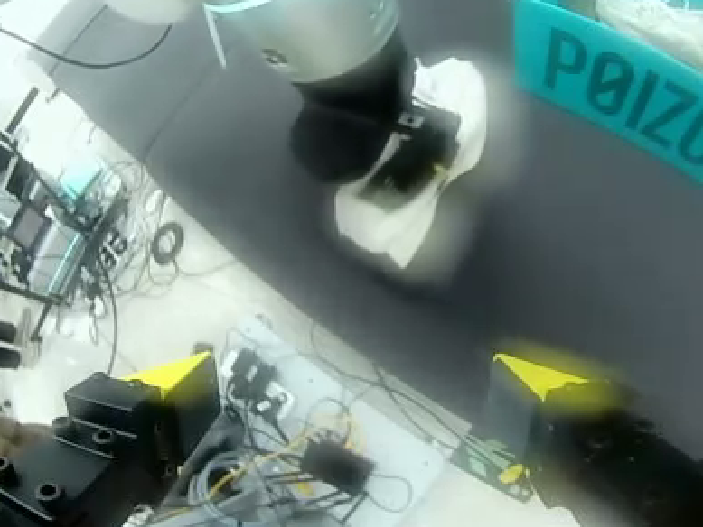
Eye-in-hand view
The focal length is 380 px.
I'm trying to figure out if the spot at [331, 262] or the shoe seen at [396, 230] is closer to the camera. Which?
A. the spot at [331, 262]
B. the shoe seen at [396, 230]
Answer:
B. the shoe seen at [396, 230]
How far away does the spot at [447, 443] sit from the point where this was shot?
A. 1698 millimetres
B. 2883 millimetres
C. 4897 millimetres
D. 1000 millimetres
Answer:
D. 1000 millimetres
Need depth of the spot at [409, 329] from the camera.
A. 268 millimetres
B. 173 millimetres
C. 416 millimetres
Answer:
C. 416 millimetres
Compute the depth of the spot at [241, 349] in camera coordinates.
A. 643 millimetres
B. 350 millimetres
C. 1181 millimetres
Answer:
C. 1181 millimetres
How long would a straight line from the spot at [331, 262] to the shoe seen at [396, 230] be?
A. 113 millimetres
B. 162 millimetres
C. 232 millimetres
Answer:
A. 113 millimetres
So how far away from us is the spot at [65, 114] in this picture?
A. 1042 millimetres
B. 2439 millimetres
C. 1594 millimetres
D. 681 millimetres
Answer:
B. 2439 millimetres
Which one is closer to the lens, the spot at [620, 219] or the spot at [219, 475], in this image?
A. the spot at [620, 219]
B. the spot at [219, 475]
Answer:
A. the spot at [620, 219]
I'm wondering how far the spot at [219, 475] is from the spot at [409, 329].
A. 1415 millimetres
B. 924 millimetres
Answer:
B. 924 millimetres
